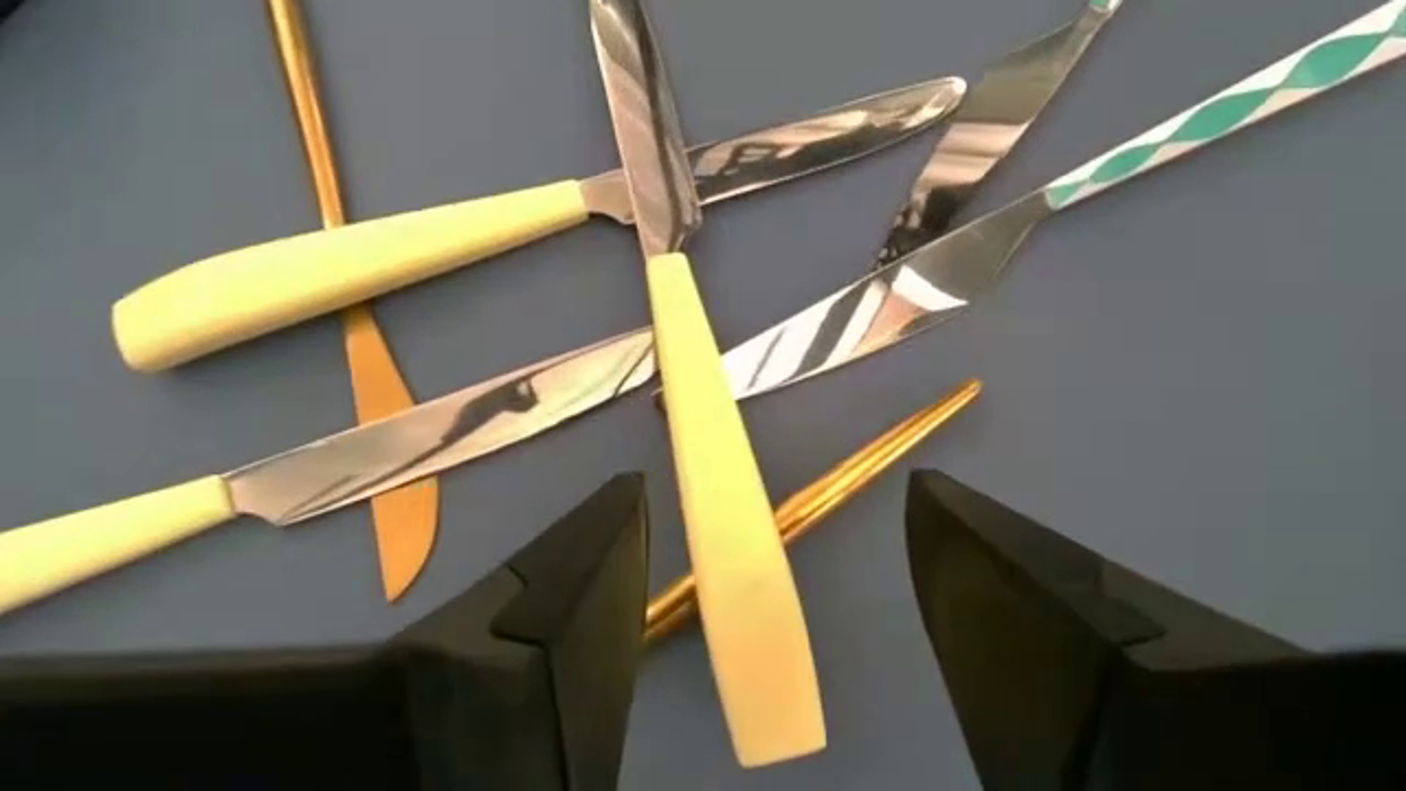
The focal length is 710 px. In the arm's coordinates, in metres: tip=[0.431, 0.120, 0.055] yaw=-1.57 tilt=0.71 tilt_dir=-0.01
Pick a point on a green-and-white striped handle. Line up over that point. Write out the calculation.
Green-and-white striped handle: pixel (1334, 53)
Spot straight below the gripper: (750, 549)
Gap right in the picture ≈ 0.157 m
Gap up in the picture ≈ 0.129 m
Picture right, in the arm's axes = (cos(yaw), sin(yaw)) = (cos(-1.57), sin(-1.57)) = (0.001, -1.000)
Picture up, in the arm's axes = (-sin(yaw), cos(yaw)) = (1.000, 0.001)
Move = gap right × picture right + gap up × picture up = 0.157 × (0.001, -1.000) + 0.129 × (1.000, 0.001) = (0.129, -0.157) m
Target = tip + move = (0.431, 0.120) + (0.129, -0.157) = (0.560, -0.037) m
Distance to move = √(0.129² + (-0.157)²) = 0.203 m
Lined up to begin with (within 0.02 m)? 0.203 ≥ 0.02, so no
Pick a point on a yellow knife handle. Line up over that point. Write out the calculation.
Yellow knife handle: pixel (750, 600)
Spot straight below the gripper: (750, 549)
Gap right in the picture ≈ 0.000 m
Gap up in the picture ≈ -0.010 m
Picture right, in the arm's axes = (cos(yaw), sin(yaw)) = (cos(-1.57), sin(-1.57)) = (0.001, -1.000)
Picture up, in the arm's axes = (-sin(yaw), cos(yaw)) = (1.000, 0.001)
Move = gap right × picture right + gap up × picture up = 0.000 × (0.001, -1.000) + (-0.010) × (1.000, 0.001) = (-0.010, 0.000) m
Target = tip + move = (0.431, 0.120) + (-0.010, 0.000) = (0.421, 0.120) m
Distance to move = √((-0.010)² + 0.000²) = 0.010 m
Lined up to begin with (within 0.02 m)? 0.010 < 0.02, so yes
